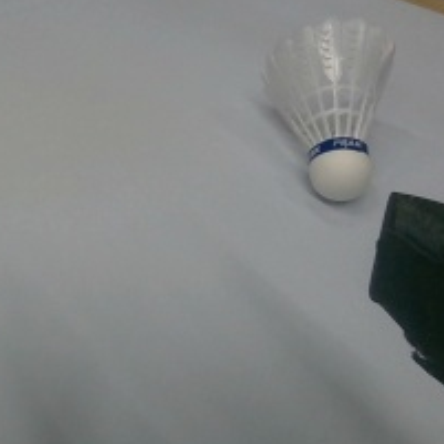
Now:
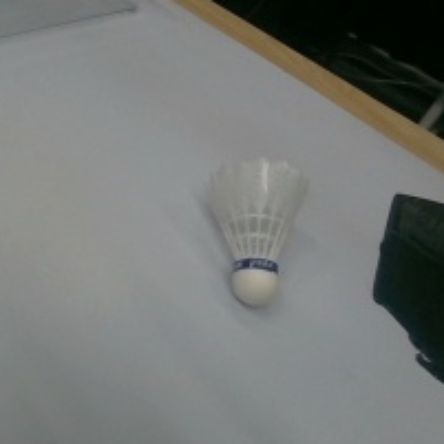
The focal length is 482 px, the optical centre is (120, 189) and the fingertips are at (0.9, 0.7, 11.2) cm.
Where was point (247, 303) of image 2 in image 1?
[330, 199]
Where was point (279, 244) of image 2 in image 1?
[366, 119]
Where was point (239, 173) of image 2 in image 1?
[301, 41]
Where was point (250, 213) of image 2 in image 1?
[323, 86]
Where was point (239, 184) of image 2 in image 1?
[303, 54]
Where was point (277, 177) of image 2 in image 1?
[352, 38]
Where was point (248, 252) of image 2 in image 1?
[326, 134]
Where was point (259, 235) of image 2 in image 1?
[338, 111]
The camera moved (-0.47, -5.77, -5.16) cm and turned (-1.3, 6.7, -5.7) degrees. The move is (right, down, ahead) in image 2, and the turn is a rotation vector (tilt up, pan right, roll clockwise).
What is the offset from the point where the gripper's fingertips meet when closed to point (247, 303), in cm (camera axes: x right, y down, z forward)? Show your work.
In image 1: (330, 199)
Lens distortion: small
Without the rotation = (330, 199) rotated by (1.3, -6.7, 5.7) degrees = (265, 205)
Shift in y = 205 - 303 = -98 px
Pixels from centre = 205 - 189 = 16 px
Depth = (focal length * move down - pixels from centre * move ahead) / shift = (482 * (-5.77) - 16 * (-5.16)) / (-98) = (-2781.14 - (-82.56)) / (-98) = -2698.58 / (-98) = 27.5 cm
Right of the camera = (x - centre x) * depth / focal length = (247 - 120) * 27.5 / 482 = 7.2 cm
Down from the camera = (y - centre y) * depth / focal length = (303 - 189) * 27.5 / 482 = 6.5 cm
Offset = (right, down, depth) - fingertips = (7.2, 6.5, 27.5) - (0.9, 0.7, 11.2) = (6.3, 5.8, 16.3) cm
Is that point where the fingertips would close? no
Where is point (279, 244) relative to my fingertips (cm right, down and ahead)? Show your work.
In image 1: (366, 119)
Lens distortion: small
Without the rotation = (366, 119) rotated by (1.3, -6.7, 5.7) degrees = (305, 133)
Shift in y = 133 - 244 = -111 px
Pixels from centre = 133 - 189 = -56 px
Depth = (focal length * move down - pixels from centre * move ahead) / shift = (482 * (-5.77) - (-56) * (-5.16)) / (-111) = (-2781.14 - 288.96) / (-111) = -3070.1 / (-111) = 27.7 cm
Right of the camera = (x - centre x) * depth / focal length = (279 - 120) * 27.7 / 482 = 9.1 cm
Down from the camera = (y - centre y) * depth / focal length = (244 - 189) * 27.7 / 482 = 3.2 cm
Offset = (right, down, depth) - fingertips = (9.1, 3.2, 27.7) - (0.9, 0.7, 11.2) = (8.2, 2.5, 16.5) cm
Is that point where the fingertips would close? no
